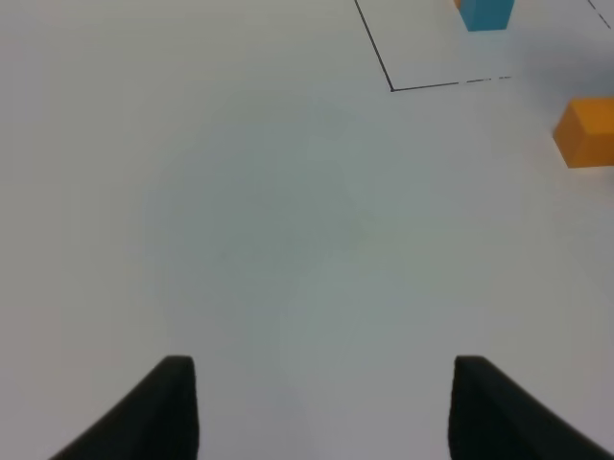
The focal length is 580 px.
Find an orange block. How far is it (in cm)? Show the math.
Position in the image: (585, 129)
Endpoints: (583, 99), (583, 166)
Size in pixels = 166 - 99 = 67 px
True size ≈ 4.3 cm
Distance = focal length · true size / size in pixels = 580 · 4.3 / 67 = 37.2 cm
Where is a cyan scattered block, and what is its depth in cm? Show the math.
Position in the image: (491, 16)
Endpoints: (461, 15), (509, 15)
Size in pixels = 509 - 461 = 48 px
True size ≈ 3.9 cm
Distance = focal length · true size / size in pixels = 580 · 3.9 / 48 = 47.1 cm
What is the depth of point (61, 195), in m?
0.368
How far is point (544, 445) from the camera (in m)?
0.082
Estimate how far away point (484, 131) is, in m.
0.407
